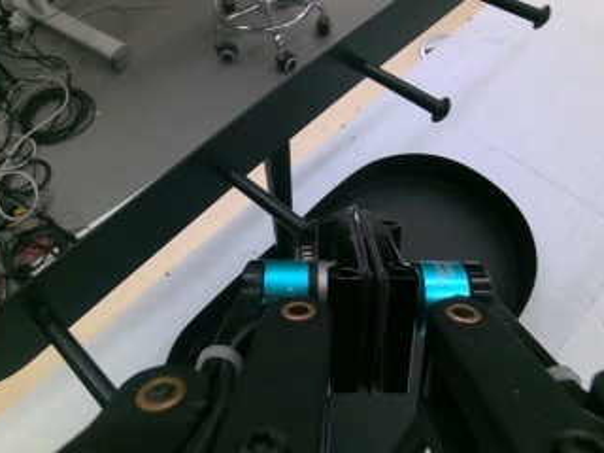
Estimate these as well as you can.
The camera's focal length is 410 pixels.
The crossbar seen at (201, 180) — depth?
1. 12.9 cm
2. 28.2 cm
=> 1
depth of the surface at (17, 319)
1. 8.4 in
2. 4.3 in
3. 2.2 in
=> 2
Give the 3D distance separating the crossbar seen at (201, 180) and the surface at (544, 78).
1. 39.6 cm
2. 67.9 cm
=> 1
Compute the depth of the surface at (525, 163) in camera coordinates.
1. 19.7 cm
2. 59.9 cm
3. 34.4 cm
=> 3
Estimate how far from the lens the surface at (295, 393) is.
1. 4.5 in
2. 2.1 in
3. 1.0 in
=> 2
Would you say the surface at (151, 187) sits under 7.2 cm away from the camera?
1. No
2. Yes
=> 1
